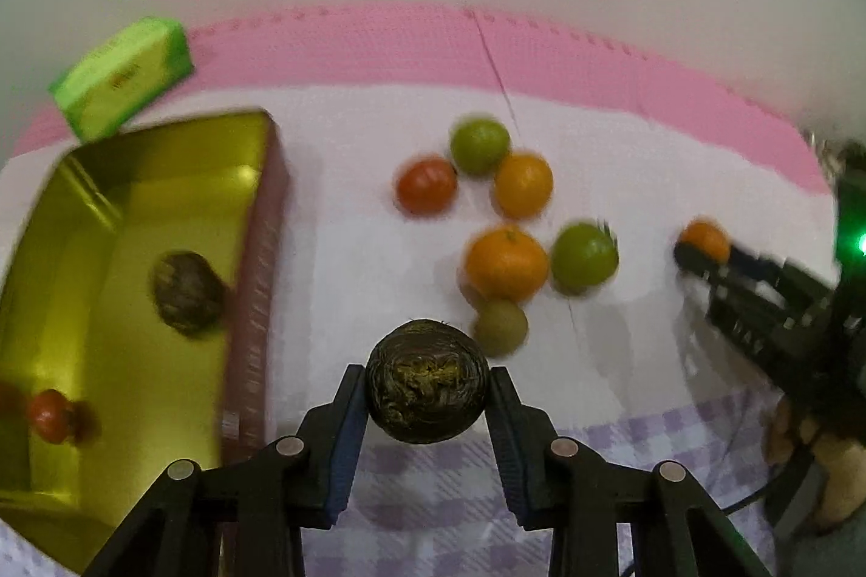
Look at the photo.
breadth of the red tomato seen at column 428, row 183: 3.2 centimeters.
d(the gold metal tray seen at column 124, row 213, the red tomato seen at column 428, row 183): 20.3 centimeters.
